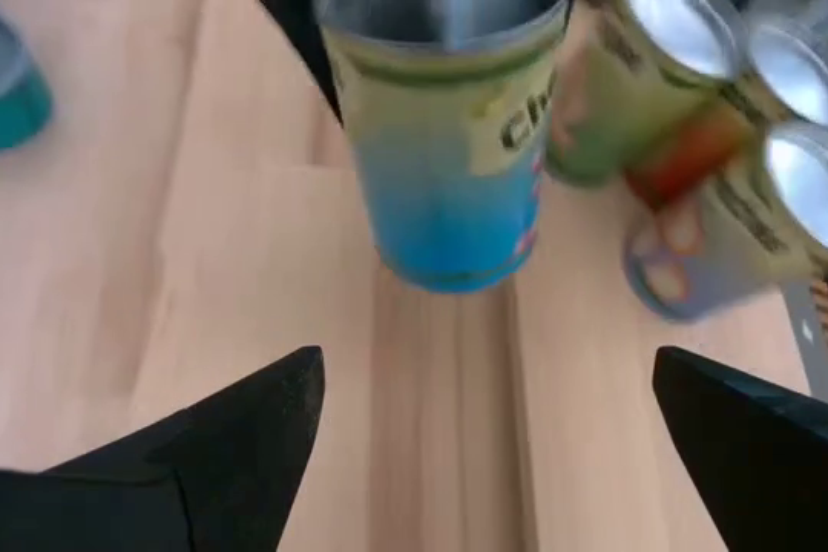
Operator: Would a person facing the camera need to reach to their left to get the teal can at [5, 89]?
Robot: No.
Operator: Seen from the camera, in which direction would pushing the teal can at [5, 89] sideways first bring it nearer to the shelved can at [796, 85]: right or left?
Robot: Right.
